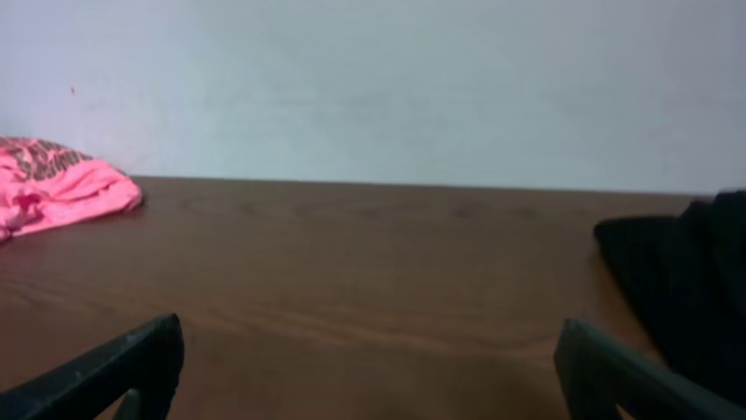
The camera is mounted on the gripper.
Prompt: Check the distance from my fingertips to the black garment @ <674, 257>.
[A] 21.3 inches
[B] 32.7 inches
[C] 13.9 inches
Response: C

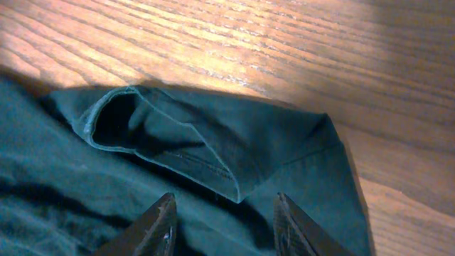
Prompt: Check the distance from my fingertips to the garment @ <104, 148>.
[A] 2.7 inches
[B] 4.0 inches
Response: B

